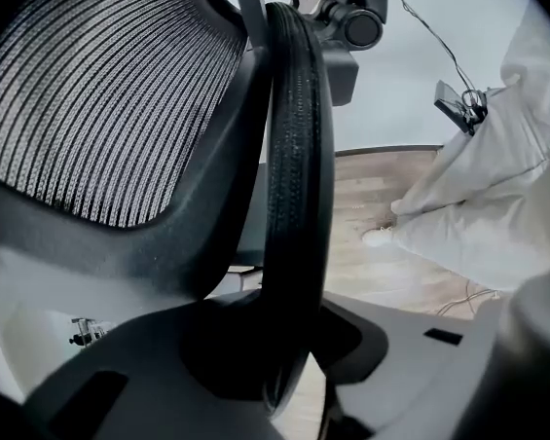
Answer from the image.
> Along the viewing direction, how far away is the spot at 356,173? I need it in metres. Leave out the unit.
0.888
> What's the distance from my viewpoint to the spot at 391,197? I need it in metres. Leave out the unit.
0.788
> How far is the spot at 399,303 from where the picture was taken? I need it in metres. Leave out the unit.
0.671
